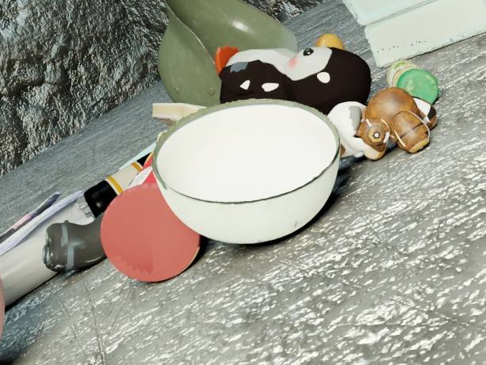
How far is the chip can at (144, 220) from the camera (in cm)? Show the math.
Edges: (115, 198), (177, 275)
Physical size parallel to the image plane ≈ 9.9 cm
Size in pixels = √((177 - 115)² + (275 - 198)²) = 99 px
Focal length ≈ 730 px
Depth = focal length × physical size / size in pixels = 730 × 9.9 / 99 = 73.0 cm
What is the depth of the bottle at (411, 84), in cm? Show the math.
Edges: (388, 69), (439, 90)
Physical size parallel to the image plane ≈ 6.1 cm
Size in pixels = √((439 - 388)² + (90 - 69)²) = 55 px
Depth = focal length × physical size / size in pixels = 730 × 6.1 / 55 = 81.0 cm
